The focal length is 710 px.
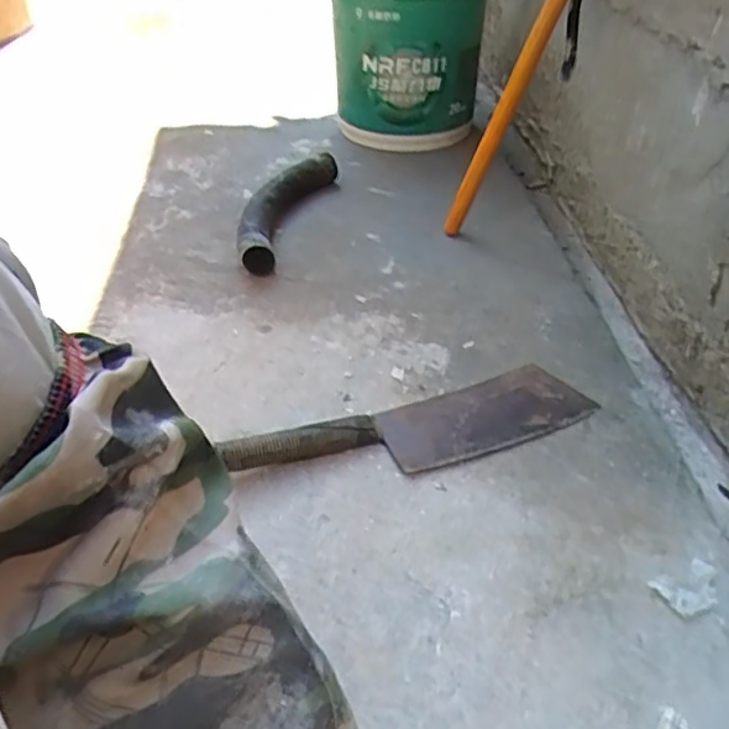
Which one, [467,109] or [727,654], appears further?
[467,109]

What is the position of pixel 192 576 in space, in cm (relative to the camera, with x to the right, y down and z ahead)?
(-6.3, 7.7, 25.9)

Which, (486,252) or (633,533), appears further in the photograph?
(486,252)

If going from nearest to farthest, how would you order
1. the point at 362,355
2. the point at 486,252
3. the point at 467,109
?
the point at 362,355, the point at 486,252, the point at 467,109

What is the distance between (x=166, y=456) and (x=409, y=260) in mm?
798

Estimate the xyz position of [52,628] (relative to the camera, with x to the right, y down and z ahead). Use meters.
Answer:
(-0.105, 0.089, 0.238)

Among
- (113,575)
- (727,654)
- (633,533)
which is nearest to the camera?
(113,575)

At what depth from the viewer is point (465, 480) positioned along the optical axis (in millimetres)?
708

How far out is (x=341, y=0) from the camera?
1111 mm

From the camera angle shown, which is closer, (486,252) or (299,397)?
(299,397)

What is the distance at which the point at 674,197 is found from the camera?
0.802 m

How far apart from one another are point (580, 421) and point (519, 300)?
0.234 m

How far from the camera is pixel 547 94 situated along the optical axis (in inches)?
44.55

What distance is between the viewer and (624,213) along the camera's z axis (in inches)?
36.63

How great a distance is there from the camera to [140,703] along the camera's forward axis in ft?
0.834

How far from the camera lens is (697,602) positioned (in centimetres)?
58.9

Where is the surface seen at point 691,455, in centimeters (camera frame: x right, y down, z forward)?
(34.2, 9.5, 74.2)

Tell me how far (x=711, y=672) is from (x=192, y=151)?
115.0cm

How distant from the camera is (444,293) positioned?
3.164ft

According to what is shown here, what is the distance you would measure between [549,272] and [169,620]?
2.848 ft

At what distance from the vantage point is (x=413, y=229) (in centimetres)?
110.2

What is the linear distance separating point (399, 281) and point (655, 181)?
345 mm

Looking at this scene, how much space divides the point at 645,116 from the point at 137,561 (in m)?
0.774
